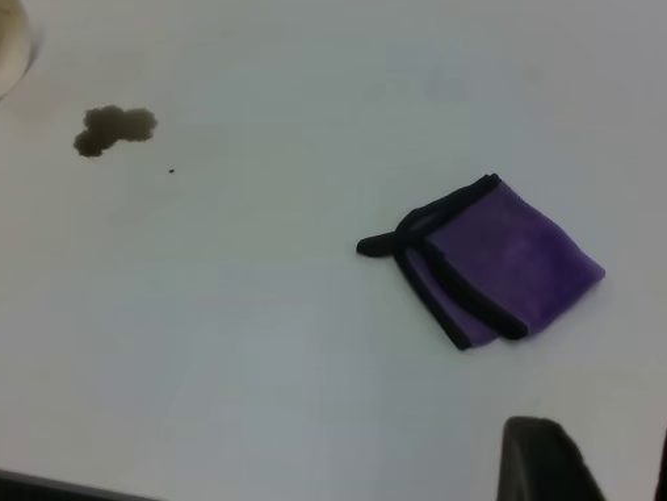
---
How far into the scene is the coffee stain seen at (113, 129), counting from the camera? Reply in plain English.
About 613 mm.
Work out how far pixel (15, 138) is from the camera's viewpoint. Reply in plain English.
The depth is 602 mm.
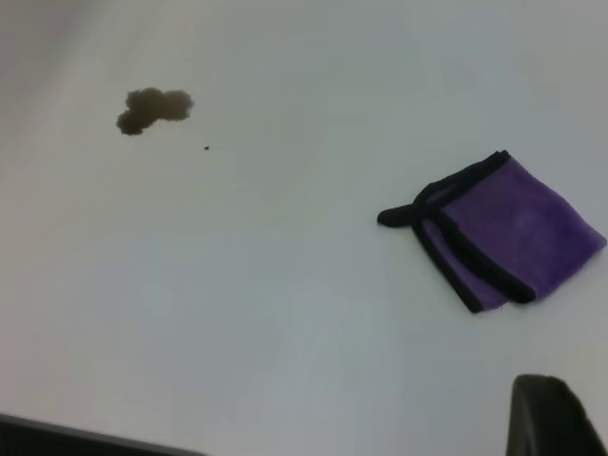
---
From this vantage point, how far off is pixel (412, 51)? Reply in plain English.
About 660 mm from the camera.
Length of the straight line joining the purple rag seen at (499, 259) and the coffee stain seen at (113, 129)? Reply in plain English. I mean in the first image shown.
Close to 307 mm.
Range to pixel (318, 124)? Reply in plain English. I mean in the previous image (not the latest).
Approximately 627 mm.
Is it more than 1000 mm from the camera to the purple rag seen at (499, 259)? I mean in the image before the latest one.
No
